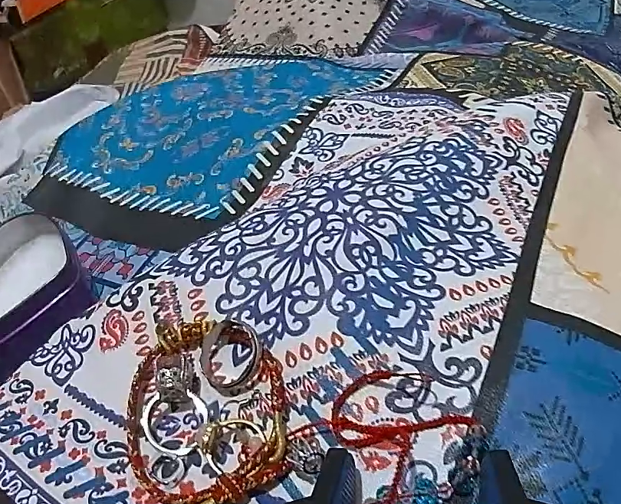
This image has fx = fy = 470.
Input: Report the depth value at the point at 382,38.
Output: 56.9 centimeters from the camera.
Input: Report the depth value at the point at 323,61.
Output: 45.6 centimeters from the camera.
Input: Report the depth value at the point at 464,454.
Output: 11.1 centimeters from the camera.
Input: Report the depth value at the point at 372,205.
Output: 18.0 centimeters from the camera.
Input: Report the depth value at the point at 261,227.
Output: 18.4 centimeters from the camera.
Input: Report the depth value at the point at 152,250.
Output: 26.0 centimeters from the camera.
